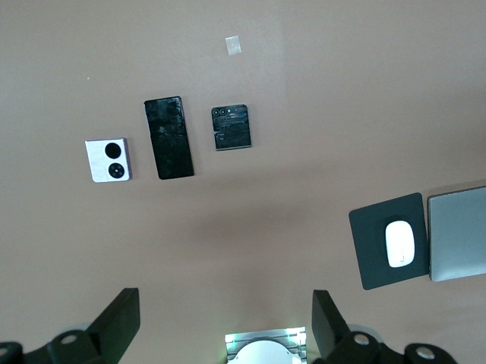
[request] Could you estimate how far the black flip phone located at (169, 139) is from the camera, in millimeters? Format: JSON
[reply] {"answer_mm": 580}
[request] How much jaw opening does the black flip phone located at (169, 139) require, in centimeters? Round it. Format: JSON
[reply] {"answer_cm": 7}
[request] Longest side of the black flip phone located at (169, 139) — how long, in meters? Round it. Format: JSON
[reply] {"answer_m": 0.16}
